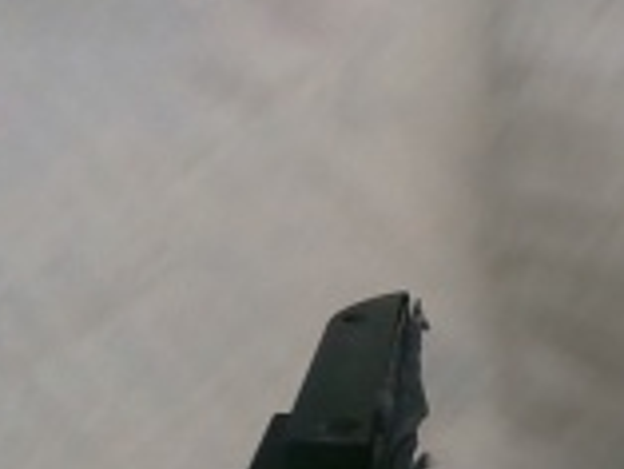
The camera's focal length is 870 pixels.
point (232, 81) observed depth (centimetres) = 21
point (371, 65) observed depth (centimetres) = 20
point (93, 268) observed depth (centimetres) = 18
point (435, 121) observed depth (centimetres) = 18
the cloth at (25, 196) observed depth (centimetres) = 20
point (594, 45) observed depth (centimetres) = 18
